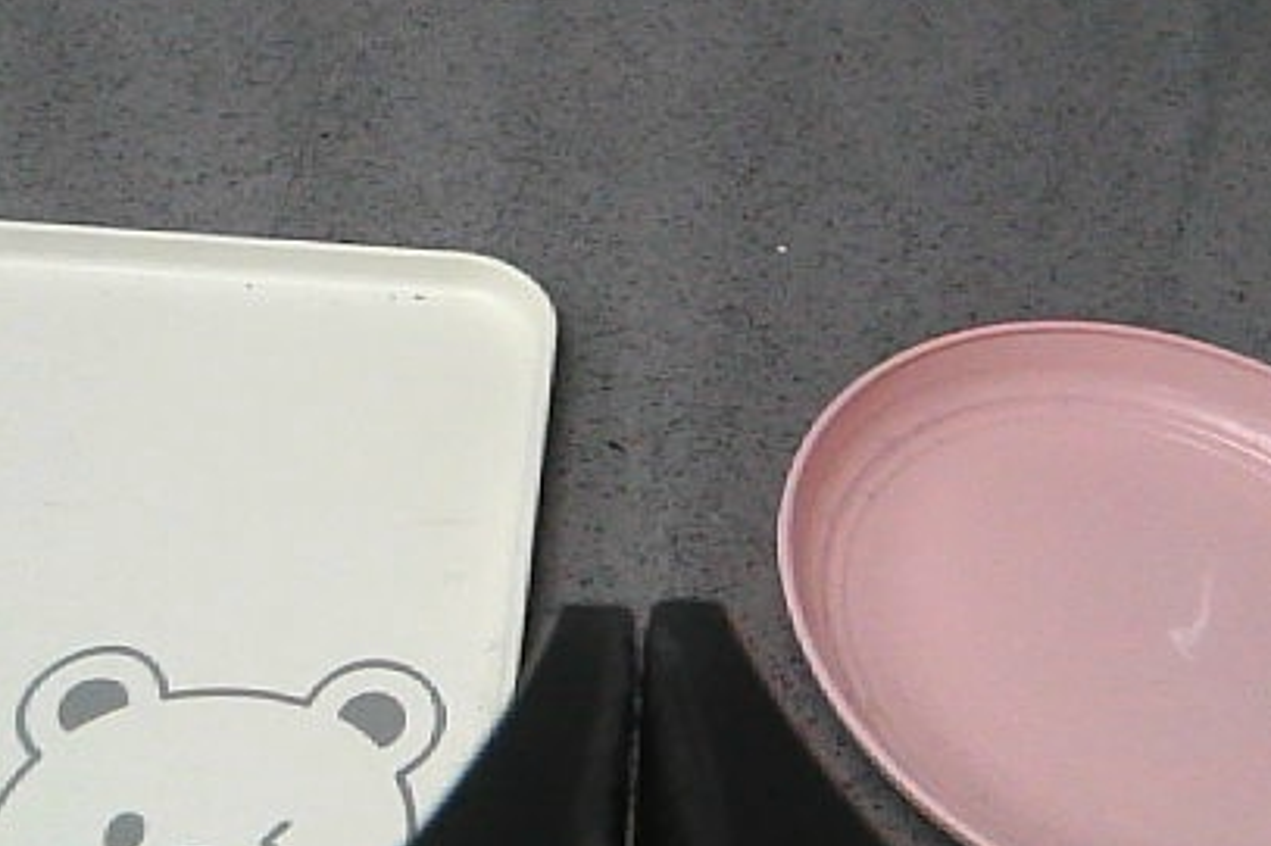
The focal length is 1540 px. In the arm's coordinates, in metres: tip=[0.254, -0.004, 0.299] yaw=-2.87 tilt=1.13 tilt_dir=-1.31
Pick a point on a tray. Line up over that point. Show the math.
Tray: pixel (85, 560)
Going straight down, the gripper lands: below the image
Error right in the image: about -0.135 m
Error up in the image: about 0.184 m
Image right, in the arm's axes = (cos(yaw), sin(yaw)) = (cos(-2.87), sin(-2.87)) = (-0.963, -0.268)
Image up, in the arm's axes = (-sin(yaw), cos(yaw)) = (0.268, -0.963)
Move = error right * image right + error up * image up = -0.135 * (-0.963, -0.268) + 0.184 * (0.268, -0.963) = (0.179, -0.141) m
Goal = tip + move = (0.254, -0.004) + (0.179, -0.141) = (0.433, -0.145) m
Length of the move = sqrt(0.179^2 + (-0.141)^2) = 0.228 m
Lined up already (within 0.02 m)? 0.228 >= 0.02, so no
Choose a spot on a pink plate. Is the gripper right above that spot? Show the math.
Pink plate: pixel (1138, 607)
Going straight down, the gripper lands: below the image
Error right in the image: about 0.151 m
Error up in the image: about 0.177 m
Image right, in the arm's axes = (cos(yaw), sin(yaw)) = (cos(-2.87), sin(-2.87)) = (-0.963, -0.268)
Image up, in the arm's axes = (-sin(yaw), cos(yaw)) = (0.268, -0.963)
Move = error right * image right + error up * image up = 0.151 * (-0.963, -0.268) + 0.177 * (0.268, -0.963) = (-0.098, -0.211) m
Goal = tip + move = (0.254, -0.004) + (-0.098, -0.211) = (0.156, -0.215) m
Length of the move = sqrt((-0.098)^2 + (-0.211)^2) = 0.233 m
Lined up (within 0.02 m)? 0.233 >= 0.02, so no
